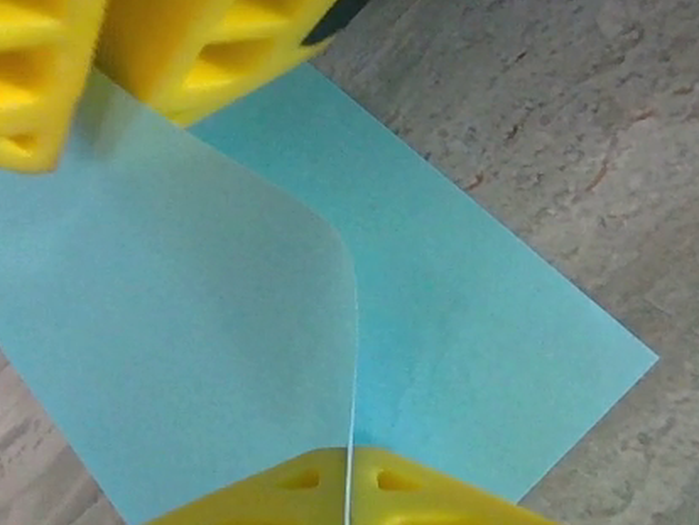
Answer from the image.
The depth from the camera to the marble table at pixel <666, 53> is 11.1 centimetres.
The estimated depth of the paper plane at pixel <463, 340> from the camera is 11.9 centimetres.
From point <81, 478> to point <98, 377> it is 2.4 centimetres.
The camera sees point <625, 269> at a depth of 11.1 centimetres.
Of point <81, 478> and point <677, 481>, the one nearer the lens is point <677, 481>.
